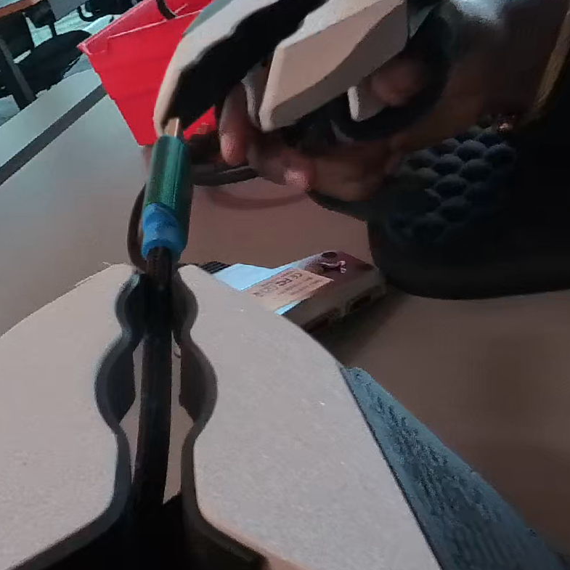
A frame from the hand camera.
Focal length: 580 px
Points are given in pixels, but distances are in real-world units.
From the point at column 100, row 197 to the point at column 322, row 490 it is 45 cm.
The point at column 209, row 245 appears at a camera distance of 37 cm.
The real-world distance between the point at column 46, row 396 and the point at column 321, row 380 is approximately 4 cm.
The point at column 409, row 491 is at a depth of 8 cm.
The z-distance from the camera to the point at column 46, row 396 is 8 cm.
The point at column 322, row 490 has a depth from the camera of 8 cm.
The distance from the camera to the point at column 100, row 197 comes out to 48 cm.
